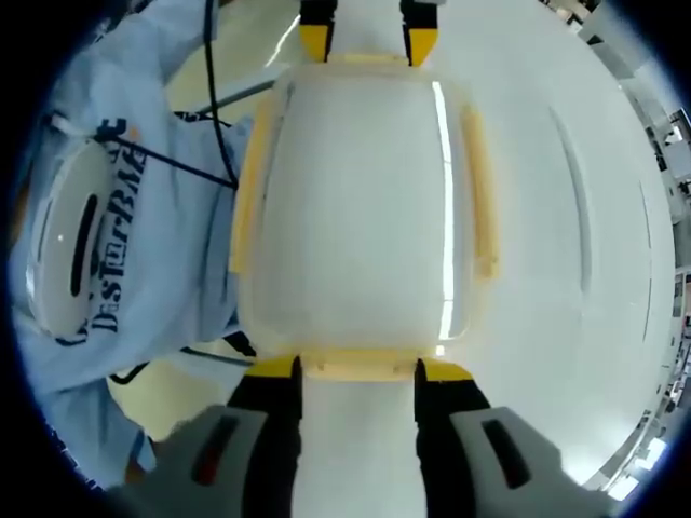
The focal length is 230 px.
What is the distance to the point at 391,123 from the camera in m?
0.131

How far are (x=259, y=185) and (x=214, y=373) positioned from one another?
13.45 inches

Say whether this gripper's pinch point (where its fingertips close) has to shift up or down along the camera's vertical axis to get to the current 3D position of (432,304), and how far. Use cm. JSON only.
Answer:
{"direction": "up", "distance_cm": 3.0}

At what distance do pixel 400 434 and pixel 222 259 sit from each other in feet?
0.840

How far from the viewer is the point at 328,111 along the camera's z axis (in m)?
0.131

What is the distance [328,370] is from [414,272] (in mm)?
74

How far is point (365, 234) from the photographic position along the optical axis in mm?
126

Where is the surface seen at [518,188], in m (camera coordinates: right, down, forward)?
(0.117, -0.053, 0.130)

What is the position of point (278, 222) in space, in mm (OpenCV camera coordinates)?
(-47, -22, 125)

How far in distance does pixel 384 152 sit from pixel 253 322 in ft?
0.437

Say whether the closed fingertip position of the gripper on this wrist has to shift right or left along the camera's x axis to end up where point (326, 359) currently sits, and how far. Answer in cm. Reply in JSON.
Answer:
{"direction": "left", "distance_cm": 2.9}

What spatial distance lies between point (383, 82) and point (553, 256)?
0.612 ft

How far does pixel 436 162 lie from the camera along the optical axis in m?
0.130

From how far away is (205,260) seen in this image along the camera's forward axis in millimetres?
218

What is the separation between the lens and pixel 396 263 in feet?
0.411

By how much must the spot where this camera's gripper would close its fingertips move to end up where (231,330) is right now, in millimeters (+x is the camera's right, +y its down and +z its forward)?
(-197, 46, 155)

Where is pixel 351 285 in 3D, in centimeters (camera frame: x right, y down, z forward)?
(-0.4, 1.3, 12.4)

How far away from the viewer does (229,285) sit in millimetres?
258

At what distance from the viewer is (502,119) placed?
134 mm

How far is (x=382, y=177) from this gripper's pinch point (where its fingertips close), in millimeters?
105

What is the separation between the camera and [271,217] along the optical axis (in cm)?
12.6

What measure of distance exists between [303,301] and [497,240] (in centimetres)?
12.2
